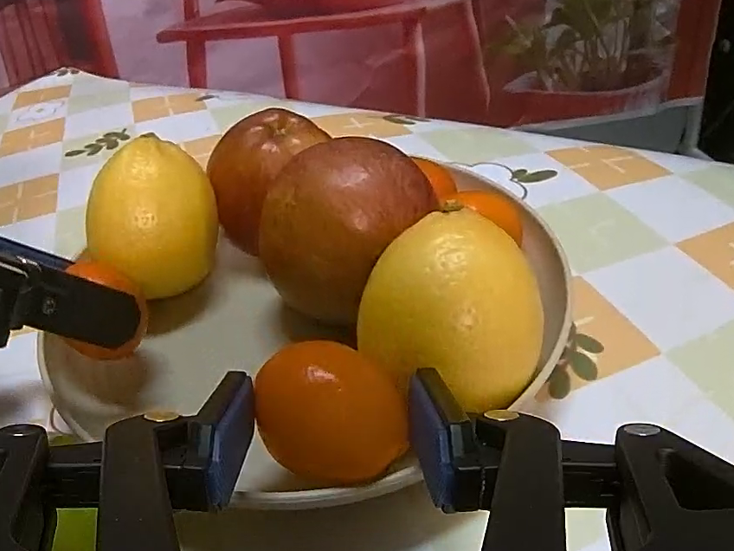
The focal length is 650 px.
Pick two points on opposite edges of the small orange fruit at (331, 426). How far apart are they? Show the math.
Actual size ~ 3.4 cm
Opposite edges: (328, 341), (334, 484)
Apparent size = sqrt((334 - 328)**2 + (484 - 341)**2) = 143 px
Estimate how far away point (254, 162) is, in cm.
25.9
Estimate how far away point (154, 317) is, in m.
0.261
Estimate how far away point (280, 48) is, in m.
0.871
